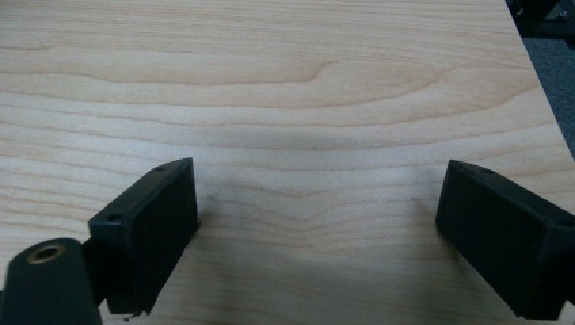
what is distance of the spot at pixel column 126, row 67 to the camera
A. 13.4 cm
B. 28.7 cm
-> A
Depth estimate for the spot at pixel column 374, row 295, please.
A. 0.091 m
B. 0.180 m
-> A
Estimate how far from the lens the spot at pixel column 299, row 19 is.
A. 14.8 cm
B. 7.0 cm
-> A
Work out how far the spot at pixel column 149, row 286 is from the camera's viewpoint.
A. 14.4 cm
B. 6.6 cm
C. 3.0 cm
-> B
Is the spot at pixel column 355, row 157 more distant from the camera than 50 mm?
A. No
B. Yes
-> B
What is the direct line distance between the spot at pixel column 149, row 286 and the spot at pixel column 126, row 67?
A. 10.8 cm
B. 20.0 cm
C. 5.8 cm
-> A
